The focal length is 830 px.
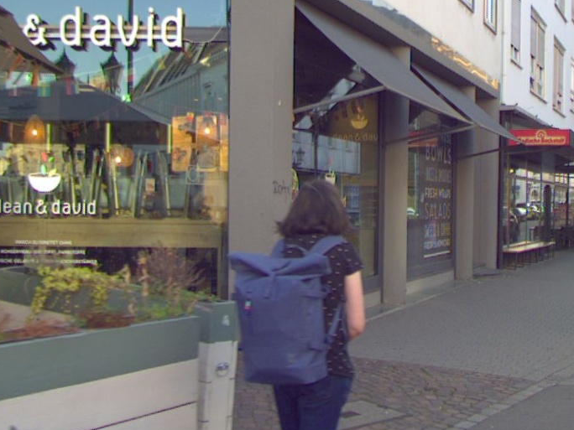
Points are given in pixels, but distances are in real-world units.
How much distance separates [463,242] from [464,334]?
24.0 feet

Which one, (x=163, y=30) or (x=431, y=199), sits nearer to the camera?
(x=163, y=30)

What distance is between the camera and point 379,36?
480 inches

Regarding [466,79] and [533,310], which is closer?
[533,310]

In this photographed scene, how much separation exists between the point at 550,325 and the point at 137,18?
618cm

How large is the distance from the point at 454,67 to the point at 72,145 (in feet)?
23.9

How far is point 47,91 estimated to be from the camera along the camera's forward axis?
1266 cm

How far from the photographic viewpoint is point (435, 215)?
611 inches

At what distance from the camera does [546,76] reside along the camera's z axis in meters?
25.1

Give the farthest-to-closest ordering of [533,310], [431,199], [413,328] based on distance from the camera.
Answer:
[431,199]
[533,310]
[413,328]

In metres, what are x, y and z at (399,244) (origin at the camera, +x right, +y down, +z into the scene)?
(1.75, 0.43, 12.70)

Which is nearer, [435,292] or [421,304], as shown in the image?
[421,304]

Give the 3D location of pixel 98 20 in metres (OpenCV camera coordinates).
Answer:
(-1.99, -1.99, 8.88)

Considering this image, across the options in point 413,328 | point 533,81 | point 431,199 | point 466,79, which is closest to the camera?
point 413,328

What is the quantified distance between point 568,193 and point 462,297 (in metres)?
18.3

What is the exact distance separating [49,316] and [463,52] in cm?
1171

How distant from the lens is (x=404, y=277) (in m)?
12.7

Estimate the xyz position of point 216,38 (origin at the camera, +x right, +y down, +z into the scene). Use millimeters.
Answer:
(-752, -1847, 9074)

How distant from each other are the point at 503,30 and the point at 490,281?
616 cm

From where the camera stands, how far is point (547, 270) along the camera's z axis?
18440 millimetres

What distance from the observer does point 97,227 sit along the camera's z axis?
40.2ft

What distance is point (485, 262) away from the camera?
60.2ft

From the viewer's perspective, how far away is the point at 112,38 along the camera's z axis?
29.9ft
